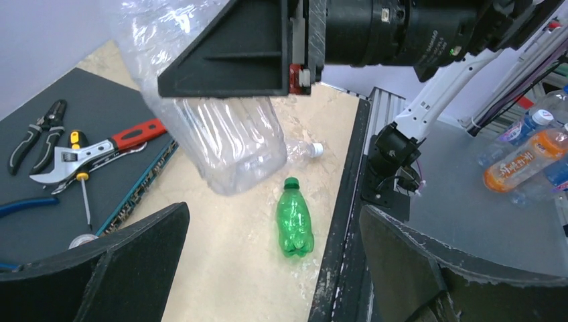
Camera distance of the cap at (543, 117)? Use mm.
620 mm
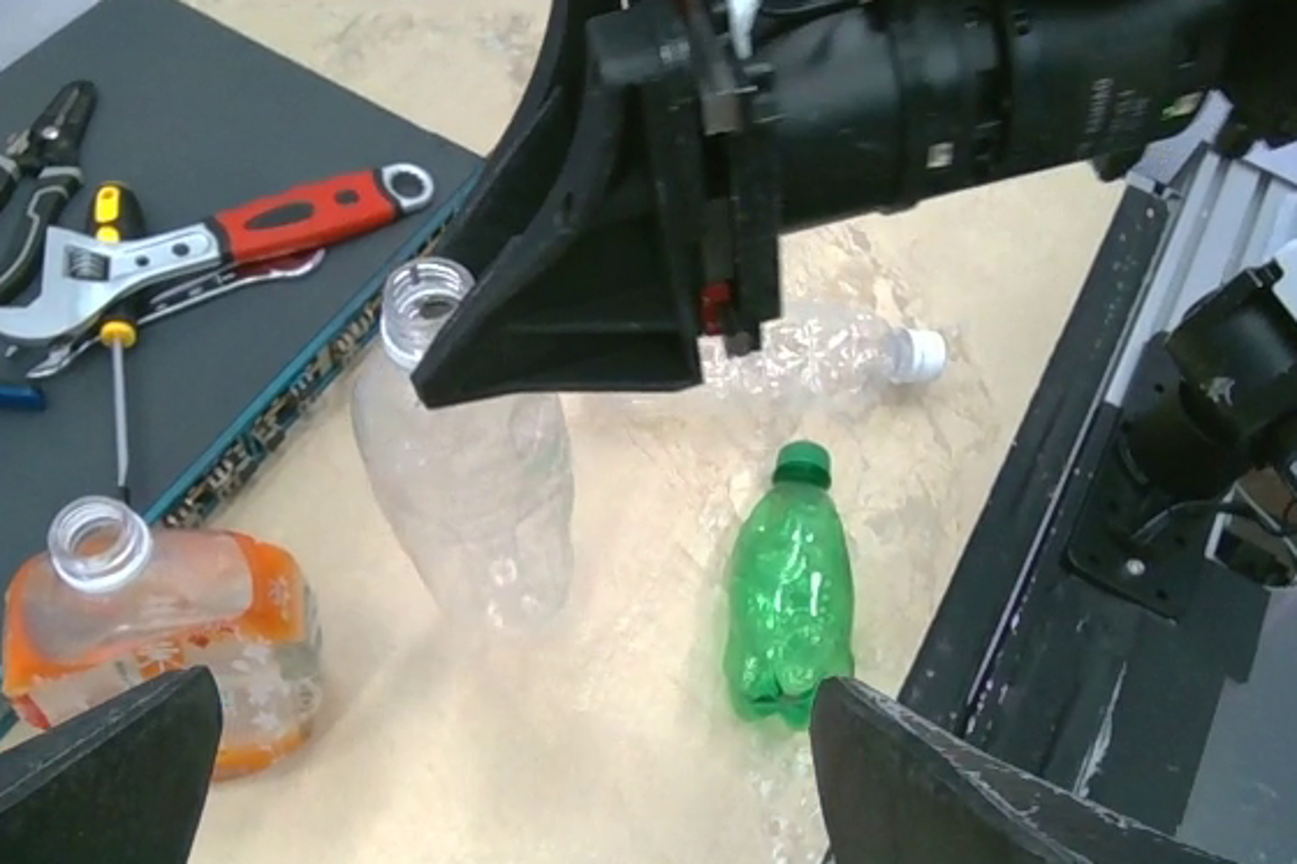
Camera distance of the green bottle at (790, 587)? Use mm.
498 mm
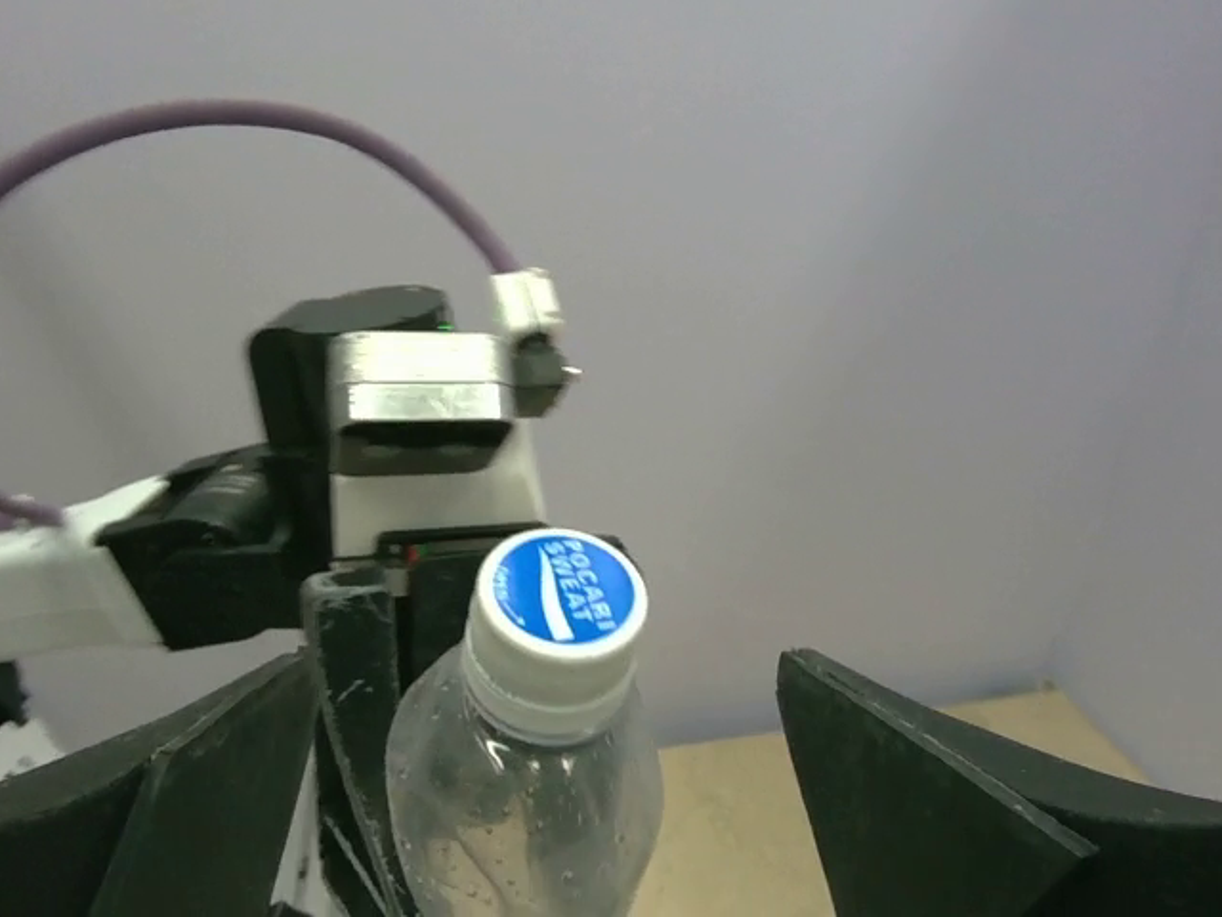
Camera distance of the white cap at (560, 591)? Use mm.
138 mm
